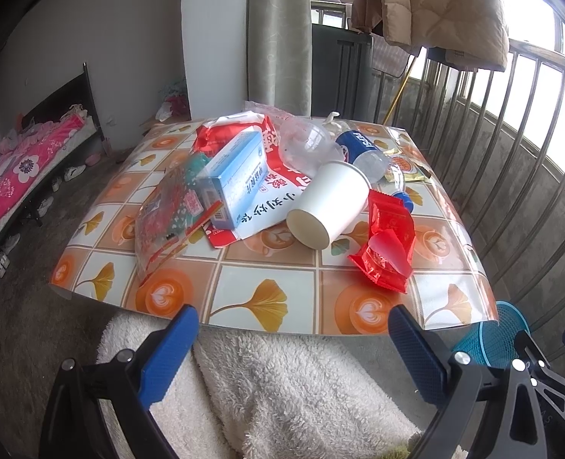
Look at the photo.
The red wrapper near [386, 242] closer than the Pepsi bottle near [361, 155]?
Yes.
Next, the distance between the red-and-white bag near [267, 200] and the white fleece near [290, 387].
21.6 centimetres.
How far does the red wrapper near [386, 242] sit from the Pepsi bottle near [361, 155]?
13.7 centimetres.
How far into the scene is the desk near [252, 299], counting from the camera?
19.9 centimetres.
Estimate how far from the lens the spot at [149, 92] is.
132.0 centimetres.
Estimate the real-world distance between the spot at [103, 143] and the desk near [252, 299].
236.6 centimetres.
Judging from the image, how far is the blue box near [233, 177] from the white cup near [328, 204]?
10.1 centimetres.
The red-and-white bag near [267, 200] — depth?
29.6 centimetres.
